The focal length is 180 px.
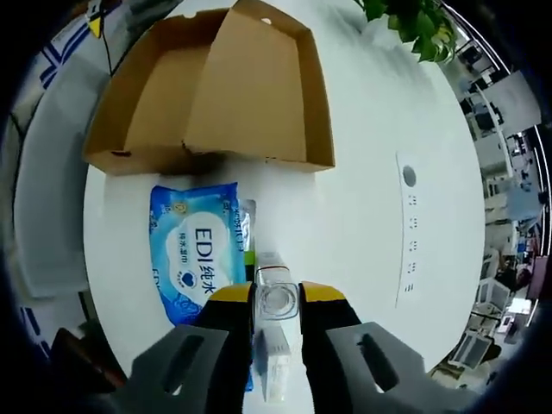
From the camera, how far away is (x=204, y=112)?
14.7 centimetres

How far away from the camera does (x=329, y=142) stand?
0.663 ft

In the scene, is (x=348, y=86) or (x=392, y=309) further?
(x=348, y=86)

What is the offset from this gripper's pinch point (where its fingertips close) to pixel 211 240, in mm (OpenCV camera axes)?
(-80, -17, 53)

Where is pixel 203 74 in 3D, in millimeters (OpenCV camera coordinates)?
(-77, -136, 144)

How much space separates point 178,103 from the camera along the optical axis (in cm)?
22.3

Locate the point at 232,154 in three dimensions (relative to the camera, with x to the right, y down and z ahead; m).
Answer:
(-0.042, -0.047, 0.166)

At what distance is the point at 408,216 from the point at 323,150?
0.206 meters

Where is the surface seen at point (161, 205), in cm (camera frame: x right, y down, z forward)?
(-12.8, 0.2, 17.3)

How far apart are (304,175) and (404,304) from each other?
31.4 centimetres

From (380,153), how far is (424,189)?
0.135 m

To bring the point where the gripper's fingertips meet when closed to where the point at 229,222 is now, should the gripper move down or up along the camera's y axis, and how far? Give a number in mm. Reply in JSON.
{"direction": "up", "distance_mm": 37}

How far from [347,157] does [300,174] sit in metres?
0.082

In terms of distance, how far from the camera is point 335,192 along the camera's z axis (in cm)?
24.6

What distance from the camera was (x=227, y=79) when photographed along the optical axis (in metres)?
0.162

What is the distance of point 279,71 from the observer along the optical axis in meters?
0.214

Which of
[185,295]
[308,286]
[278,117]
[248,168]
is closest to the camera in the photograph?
[308,286]

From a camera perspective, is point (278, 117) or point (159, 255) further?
point (278, 117)

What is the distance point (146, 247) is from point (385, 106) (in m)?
0.489

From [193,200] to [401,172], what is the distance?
332 mm

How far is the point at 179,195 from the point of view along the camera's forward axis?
0.176 meters

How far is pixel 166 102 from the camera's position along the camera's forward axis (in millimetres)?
220

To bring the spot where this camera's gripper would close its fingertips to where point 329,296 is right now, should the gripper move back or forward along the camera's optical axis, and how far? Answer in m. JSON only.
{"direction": "back", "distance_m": 0.043}

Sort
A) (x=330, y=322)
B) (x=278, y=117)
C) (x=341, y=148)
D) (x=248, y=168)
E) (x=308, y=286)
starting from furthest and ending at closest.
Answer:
(x=341, y=148) > (x=248, y=168) > (x=278, y=117) > (x=308, y=286) > (x=330, y=322)

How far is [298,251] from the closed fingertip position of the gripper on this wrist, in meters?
0.104

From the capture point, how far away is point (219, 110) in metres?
0.156

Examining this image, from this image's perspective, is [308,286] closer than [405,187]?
Yes
